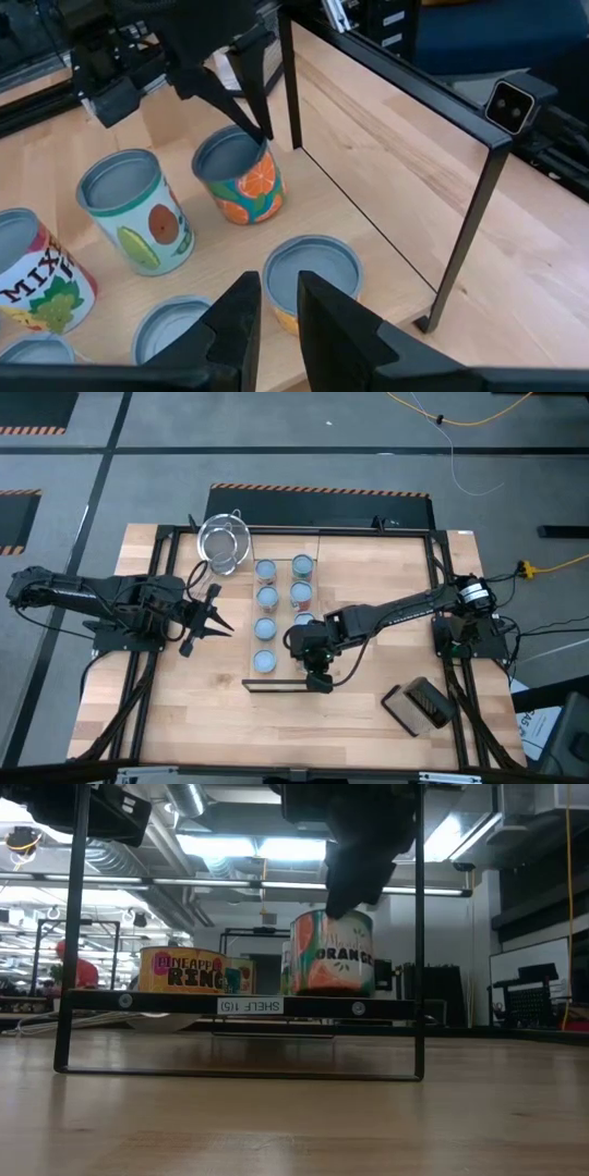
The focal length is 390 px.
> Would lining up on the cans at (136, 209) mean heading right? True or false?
false
